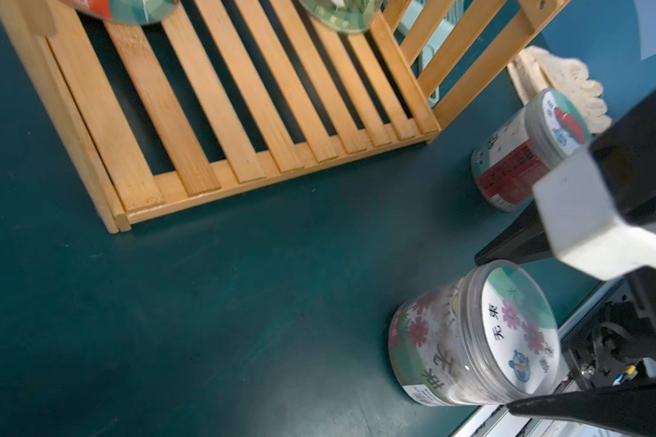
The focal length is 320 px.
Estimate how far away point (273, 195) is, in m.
0.24
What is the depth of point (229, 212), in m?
0.22
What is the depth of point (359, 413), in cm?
22.6
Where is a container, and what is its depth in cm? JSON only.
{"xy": [472, 339], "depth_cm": 17.6}
